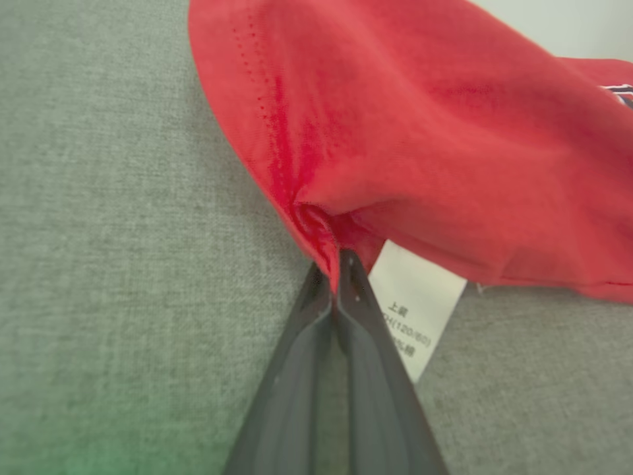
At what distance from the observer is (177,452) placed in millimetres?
70

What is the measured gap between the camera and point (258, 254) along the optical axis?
0.097 metres

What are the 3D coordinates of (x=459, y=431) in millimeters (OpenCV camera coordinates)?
(42, 56, 87)

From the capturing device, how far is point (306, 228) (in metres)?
0.095

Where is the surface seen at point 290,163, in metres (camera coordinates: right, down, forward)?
(-0.008, -0.023, 0.101)

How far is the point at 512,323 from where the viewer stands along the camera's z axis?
0.105 metres

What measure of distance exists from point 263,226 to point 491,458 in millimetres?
98

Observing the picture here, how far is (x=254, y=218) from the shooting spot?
0.103m

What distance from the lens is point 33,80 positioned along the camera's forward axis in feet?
0.360

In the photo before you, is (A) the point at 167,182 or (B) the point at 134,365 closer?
(B) the point at 134,365

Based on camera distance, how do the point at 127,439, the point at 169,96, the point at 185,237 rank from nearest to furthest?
the point at 127,439
the point at 185,237
the point at 169,96

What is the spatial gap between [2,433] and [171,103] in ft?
0.349

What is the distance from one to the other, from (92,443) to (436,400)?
0.087 meters

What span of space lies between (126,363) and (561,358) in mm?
134

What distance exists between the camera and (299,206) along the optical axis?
9.6 cm

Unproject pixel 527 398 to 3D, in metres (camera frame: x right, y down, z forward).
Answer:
(0.069, 0.052, 0.096)

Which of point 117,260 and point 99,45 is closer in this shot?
point 117,260

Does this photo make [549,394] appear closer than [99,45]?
Yes

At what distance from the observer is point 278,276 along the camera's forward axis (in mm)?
95

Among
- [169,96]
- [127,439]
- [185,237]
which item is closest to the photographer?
[127,439]

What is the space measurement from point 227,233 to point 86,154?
0.050m

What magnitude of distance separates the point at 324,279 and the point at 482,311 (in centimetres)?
5.9

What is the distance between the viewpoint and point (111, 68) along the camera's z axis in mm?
121
